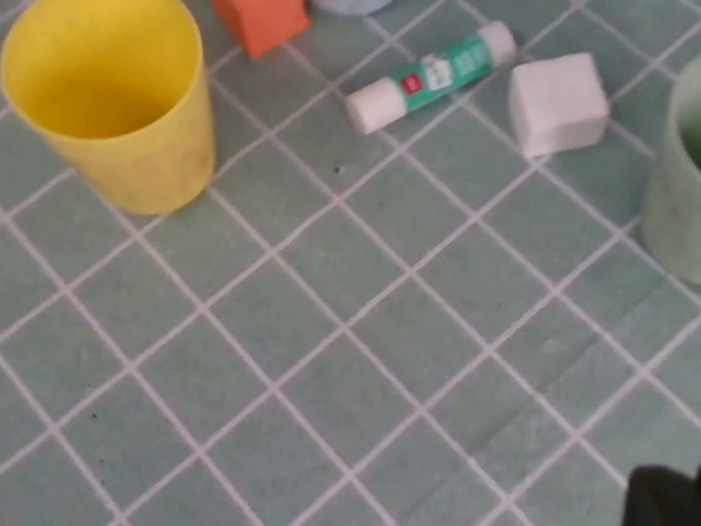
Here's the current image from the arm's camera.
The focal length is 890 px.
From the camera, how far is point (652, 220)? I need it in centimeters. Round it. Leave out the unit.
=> 37
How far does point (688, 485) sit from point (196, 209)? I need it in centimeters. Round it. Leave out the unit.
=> 33
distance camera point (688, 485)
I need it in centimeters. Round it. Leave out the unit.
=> 11
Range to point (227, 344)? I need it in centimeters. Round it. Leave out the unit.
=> 38
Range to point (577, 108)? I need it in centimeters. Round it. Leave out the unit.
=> 40
